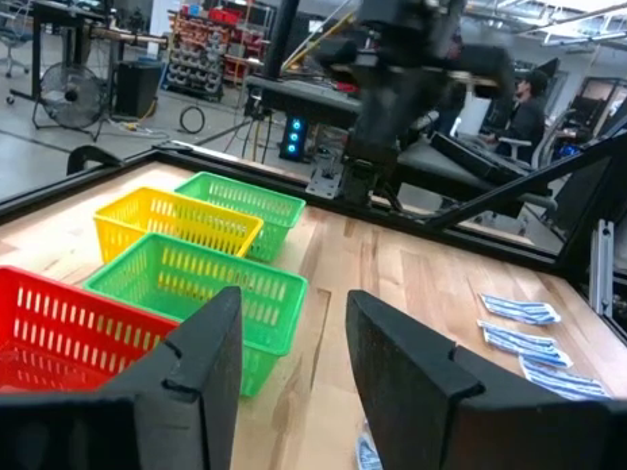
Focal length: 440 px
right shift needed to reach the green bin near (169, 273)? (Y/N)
N

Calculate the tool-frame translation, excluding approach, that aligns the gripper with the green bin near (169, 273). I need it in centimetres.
left by 9.8cm / down by 12.7cm

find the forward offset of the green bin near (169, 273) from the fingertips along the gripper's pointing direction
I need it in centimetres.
roughly 28.6cm

